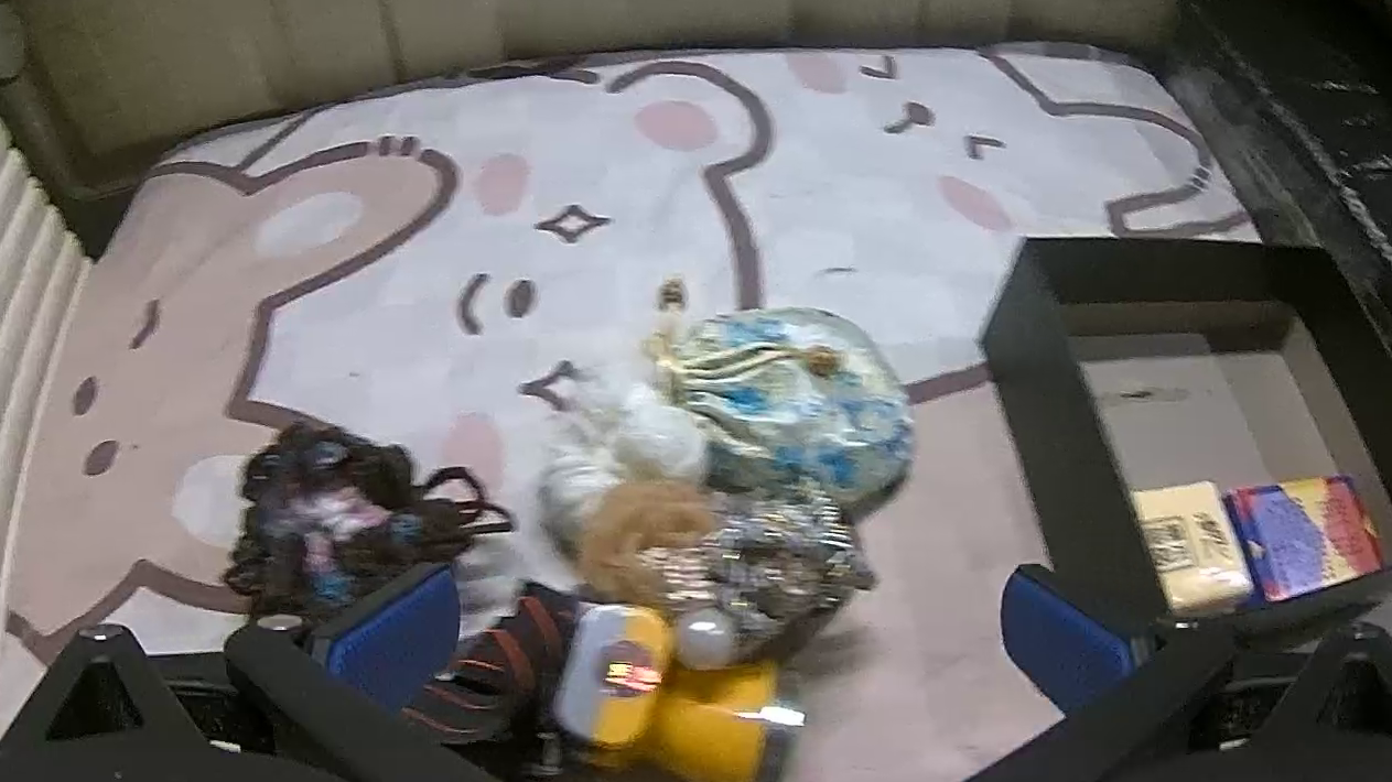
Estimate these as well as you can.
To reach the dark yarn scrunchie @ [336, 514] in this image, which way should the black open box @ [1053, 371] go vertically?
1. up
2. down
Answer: 2
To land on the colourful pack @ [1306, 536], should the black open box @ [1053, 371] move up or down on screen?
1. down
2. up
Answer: 1
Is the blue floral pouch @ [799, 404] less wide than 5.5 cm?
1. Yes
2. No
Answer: 2
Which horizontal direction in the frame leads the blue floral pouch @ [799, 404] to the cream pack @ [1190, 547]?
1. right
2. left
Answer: 1
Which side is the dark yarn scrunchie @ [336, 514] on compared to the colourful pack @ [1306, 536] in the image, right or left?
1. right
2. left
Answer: 2
